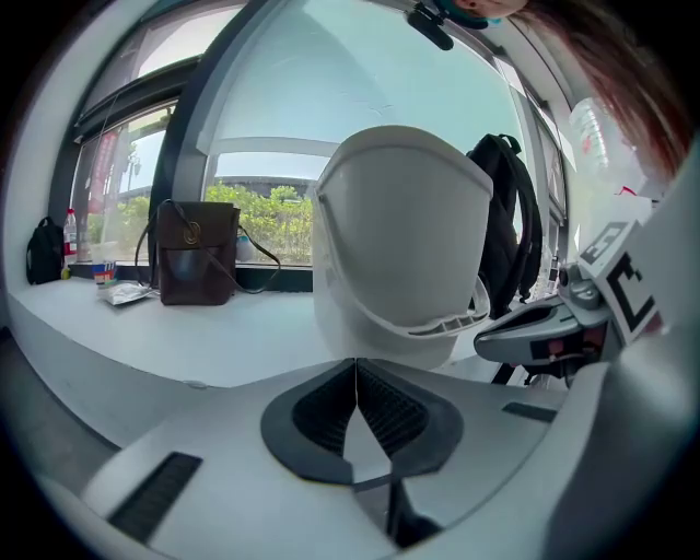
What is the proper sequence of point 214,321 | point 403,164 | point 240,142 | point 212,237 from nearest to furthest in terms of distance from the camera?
point 403,164 → point 214,321 → point 212,237 → point 240,142

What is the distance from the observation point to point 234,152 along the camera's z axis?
32.3 cm

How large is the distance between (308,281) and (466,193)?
341mm

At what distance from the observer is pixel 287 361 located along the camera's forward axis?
161 mm

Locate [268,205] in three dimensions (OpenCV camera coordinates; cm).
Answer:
(-22.4, -19.6, 39.4)

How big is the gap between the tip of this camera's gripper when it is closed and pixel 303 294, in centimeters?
28.1

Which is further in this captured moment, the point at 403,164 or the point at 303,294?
the point at 303,294

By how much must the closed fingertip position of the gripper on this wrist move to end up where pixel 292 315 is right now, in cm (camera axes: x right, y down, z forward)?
(-10.8, 0.9, 15.4)

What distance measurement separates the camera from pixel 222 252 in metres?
0.252

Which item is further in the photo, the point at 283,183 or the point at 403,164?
the point at 283,183

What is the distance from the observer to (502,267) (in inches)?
14.08

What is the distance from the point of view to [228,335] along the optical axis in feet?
0.591

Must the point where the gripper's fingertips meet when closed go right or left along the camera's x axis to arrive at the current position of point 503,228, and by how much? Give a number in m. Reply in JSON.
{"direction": "right", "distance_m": 0.418}

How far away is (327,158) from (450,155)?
16.34 inches

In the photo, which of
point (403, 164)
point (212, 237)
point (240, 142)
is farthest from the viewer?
point (240, 142)

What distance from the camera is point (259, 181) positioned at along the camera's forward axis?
372mm

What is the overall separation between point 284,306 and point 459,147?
32.20 inches

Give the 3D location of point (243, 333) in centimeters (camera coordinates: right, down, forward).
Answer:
(-14.6, 7.4, 19.3)

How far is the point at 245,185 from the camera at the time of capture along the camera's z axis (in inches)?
14.33

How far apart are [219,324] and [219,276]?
3.75 inches

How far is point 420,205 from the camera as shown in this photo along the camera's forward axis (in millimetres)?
102

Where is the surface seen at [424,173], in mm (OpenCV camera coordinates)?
(48, -70, 94)

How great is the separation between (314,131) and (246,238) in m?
0.350

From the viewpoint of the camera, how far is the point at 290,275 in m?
0.365

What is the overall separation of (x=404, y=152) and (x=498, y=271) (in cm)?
44.5

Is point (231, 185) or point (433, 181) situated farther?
point (231, 185)

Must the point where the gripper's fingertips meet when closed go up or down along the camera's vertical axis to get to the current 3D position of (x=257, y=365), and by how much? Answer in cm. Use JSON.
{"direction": "down", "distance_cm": 3.7}
